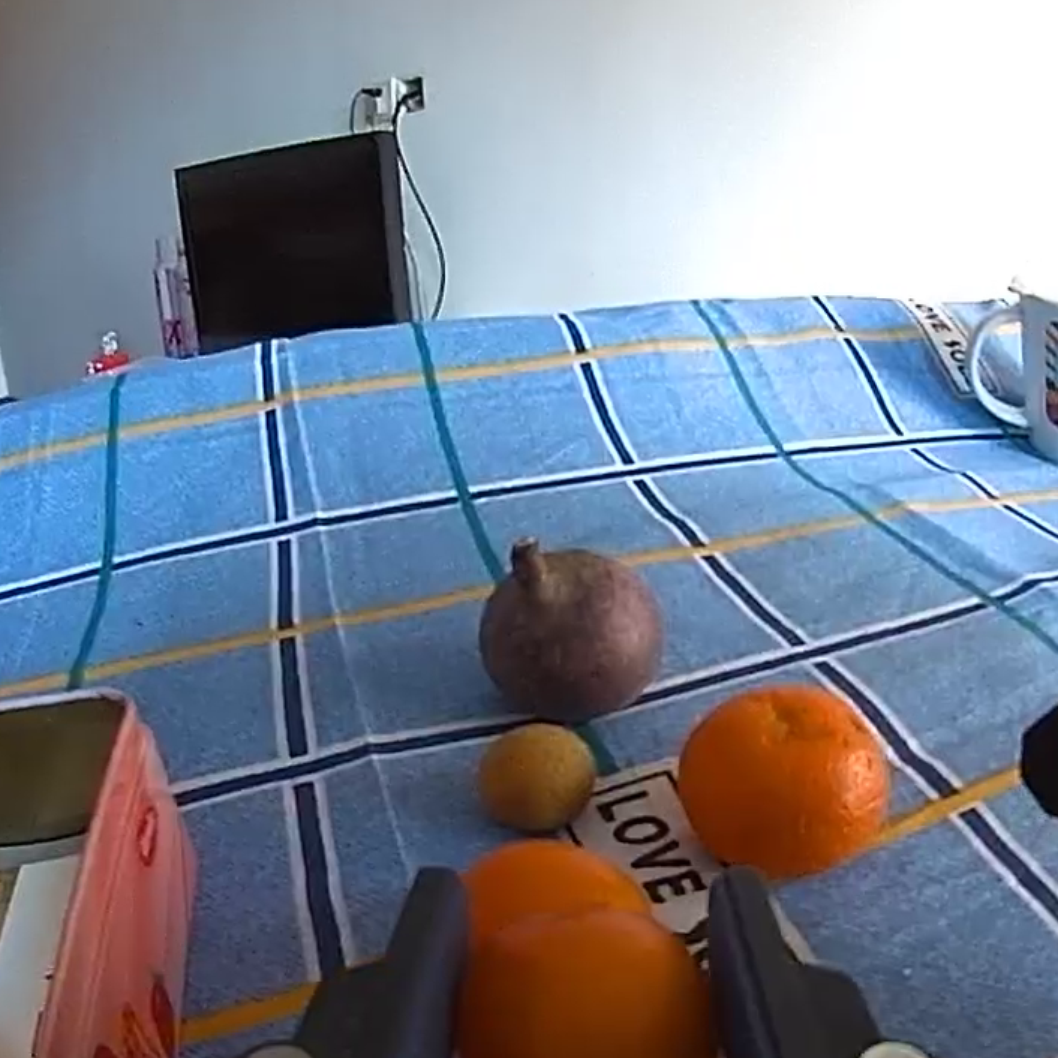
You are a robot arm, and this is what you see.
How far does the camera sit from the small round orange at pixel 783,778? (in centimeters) 18.9 centimeters
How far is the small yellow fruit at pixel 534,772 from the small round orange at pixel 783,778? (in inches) 2.3 inches
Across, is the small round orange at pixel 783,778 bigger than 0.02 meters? yes
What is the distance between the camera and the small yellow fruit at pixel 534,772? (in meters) 0.210 meters
